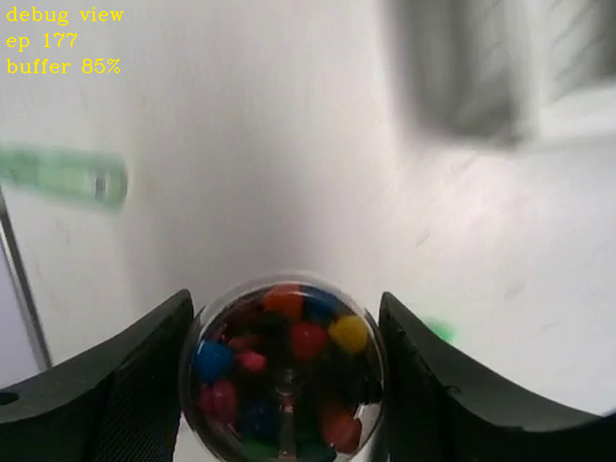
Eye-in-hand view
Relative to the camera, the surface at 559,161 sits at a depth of 0.28m.
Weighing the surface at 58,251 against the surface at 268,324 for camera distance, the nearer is the surface at 268,324.
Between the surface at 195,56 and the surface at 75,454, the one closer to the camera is the surface at 75,454.
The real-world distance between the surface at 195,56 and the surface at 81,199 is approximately 0.11m.
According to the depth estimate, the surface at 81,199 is 0.32m from the camera.
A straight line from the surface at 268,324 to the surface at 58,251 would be 0.25m long.
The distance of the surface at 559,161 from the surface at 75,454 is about 0.28m.
